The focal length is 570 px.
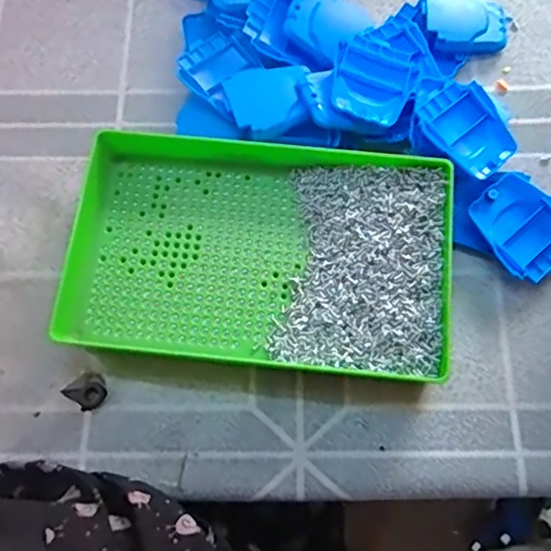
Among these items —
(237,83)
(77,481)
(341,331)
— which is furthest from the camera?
(237,83)

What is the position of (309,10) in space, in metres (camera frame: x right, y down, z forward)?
(0.026, -0.198, 0.414)

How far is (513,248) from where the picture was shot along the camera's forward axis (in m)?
0.370

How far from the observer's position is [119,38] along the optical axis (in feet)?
1.443

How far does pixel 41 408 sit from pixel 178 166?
18.4 cm

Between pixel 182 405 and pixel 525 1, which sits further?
pixel 525 1

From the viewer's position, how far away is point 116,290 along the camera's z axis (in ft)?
1.243

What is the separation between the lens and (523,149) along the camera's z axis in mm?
402

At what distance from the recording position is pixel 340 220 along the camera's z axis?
0.376 meters

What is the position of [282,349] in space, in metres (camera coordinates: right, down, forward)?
(0.005, 0.047, 0.361)

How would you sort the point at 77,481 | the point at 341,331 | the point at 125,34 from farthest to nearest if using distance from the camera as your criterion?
the point at 125,34
the point at 341,331
the point at 77,481

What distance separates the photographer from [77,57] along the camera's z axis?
17.19 inches

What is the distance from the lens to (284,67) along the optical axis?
1.326 feet

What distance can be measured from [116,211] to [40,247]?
0.058 meters

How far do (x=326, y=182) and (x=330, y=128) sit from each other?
3.9 cm

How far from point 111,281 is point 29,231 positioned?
7.6 centimetres

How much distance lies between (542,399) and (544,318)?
0.053 meters

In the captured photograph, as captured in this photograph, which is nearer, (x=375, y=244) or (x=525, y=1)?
(x=375, y=244)

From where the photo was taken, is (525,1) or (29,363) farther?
(525,1)

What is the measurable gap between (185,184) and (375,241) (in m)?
0.139

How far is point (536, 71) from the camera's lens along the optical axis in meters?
0.414

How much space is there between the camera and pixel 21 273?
0.394 metres

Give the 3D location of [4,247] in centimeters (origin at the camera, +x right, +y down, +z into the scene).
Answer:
(-18.9, -2.0, 40.0)
